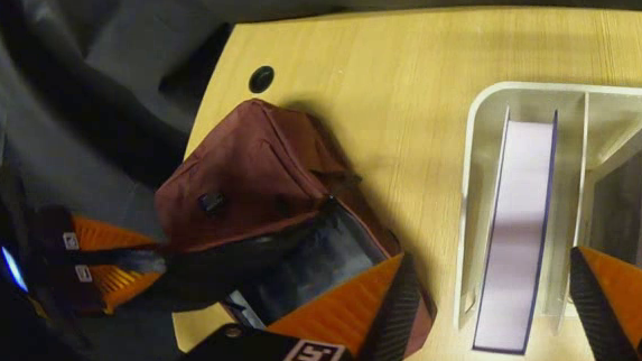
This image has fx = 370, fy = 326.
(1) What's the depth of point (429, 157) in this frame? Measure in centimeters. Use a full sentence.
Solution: Looking through the camera, point (429, 157) is about 42.6cm away.
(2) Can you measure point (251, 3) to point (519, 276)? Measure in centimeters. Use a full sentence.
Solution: As the crow flies, point (251, 3) to point (519, 276) is 55.3cm.
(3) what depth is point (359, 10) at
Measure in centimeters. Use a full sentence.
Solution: Looking through the camera, point (359, 10) is about 51.9cm away.
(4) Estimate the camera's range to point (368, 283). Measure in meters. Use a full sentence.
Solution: From the lens, point (368, 283) is about 0.136m away.
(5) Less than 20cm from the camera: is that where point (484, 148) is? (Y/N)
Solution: N
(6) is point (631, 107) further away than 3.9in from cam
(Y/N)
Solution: Y
